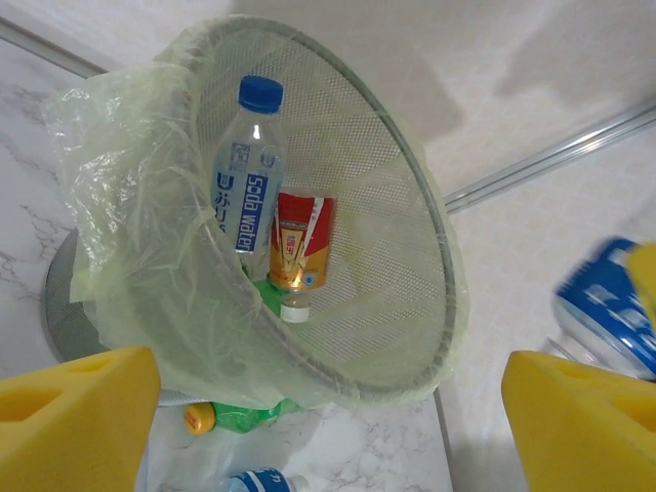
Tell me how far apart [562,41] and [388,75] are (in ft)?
0.775

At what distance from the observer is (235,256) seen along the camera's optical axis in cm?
17.0

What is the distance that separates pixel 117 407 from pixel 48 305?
0.325m

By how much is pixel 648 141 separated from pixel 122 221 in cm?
85.2

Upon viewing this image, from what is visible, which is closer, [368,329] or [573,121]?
[368,329]

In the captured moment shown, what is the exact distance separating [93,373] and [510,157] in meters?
0.852

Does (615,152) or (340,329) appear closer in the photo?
(340,329)

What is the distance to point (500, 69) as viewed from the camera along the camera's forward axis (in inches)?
22.57

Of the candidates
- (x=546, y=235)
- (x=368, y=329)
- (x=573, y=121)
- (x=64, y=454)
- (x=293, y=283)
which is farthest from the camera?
(x=546, y=235)

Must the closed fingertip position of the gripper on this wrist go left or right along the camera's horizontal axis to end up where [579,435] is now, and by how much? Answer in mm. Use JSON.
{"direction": "right", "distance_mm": 42}

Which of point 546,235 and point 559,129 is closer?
point 559,129

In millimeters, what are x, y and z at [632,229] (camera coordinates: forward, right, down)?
(681, 526, -26)

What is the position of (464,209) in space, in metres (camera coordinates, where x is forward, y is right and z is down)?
(0.906, 0.313, -0.078)

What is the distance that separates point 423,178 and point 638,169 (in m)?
0.565

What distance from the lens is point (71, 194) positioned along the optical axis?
0.175m

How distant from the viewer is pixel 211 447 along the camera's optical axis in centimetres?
42.3

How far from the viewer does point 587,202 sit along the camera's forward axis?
739 mm

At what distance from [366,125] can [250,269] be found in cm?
17.0

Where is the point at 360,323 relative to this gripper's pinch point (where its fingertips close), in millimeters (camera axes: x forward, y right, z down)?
(271, 30, 42)

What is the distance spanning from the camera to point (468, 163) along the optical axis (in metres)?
0.797

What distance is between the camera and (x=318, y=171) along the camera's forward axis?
405 mm

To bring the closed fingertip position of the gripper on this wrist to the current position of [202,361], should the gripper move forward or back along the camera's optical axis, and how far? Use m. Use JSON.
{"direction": "forward", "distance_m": 0.110}

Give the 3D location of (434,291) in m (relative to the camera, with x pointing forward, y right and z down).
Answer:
(0.340, 0.091, 0.040)

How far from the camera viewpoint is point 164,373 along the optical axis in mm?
229

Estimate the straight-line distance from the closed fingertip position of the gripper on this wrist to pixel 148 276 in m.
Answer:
0.117

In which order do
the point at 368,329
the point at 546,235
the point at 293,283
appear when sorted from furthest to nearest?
the point at 546,235 → the point at 293,283 → the point at 368,329

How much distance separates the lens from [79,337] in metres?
0.304
